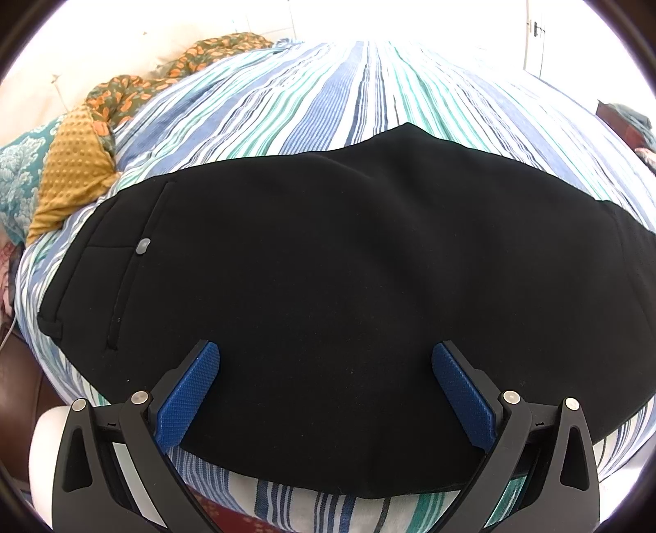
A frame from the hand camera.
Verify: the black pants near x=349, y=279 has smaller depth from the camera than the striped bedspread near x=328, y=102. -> Yep.
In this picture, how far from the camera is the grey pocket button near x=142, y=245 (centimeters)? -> 13.2 cm.
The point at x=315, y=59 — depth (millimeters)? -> 589 mm.
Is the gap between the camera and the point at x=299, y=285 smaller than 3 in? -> Nope.
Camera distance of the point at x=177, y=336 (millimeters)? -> 108 mm.
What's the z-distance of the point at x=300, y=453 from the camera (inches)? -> 3.2 in.
